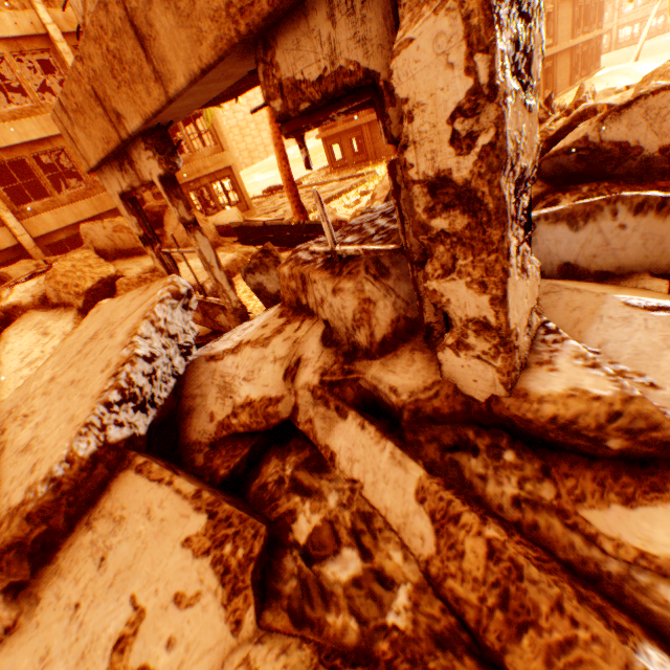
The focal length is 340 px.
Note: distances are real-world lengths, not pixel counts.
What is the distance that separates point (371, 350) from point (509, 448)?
101cm

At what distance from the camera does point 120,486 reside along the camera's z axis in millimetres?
2350

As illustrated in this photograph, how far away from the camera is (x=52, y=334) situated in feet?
28.6

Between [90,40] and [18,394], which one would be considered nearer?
[90,40]

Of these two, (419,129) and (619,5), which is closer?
(419,129)

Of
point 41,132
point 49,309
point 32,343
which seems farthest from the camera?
point 41,132

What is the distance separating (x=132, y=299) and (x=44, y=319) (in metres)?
8.45

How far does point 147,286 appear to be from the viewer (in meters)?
3.56

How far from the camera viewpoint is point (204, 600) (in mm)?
1835

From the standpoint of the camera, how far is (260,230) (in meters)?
5.82

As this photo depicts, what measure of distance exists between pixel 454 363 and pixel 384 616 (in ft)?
4.23

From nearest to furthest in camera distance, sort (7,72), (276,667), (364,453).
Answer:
(276,667), (364,453), (7,72)

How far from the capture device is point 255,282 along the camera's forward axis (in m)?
4.33

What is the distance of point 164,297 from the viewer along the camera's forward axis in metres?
3.15

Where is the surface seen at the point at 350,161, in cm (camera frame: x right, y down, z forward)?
(132, -1506, 2911)

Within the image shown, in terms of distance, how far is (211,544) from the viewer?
6.53 feet

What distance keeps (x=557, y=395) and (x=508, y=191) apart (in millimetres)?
1001

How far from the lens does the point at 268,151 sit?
224 ft

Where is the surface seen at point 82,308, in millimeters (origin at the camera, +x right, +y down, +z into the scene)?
(-7010, -740, 9289)

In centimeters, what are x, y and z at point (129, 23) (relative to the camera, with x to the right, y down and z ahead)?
(-131, -199, 214)

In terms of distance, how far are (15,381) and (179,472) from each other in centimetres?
822

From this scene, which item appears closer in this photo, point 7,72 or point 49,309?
point 49,309

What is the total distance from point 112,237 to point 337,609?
12.7m
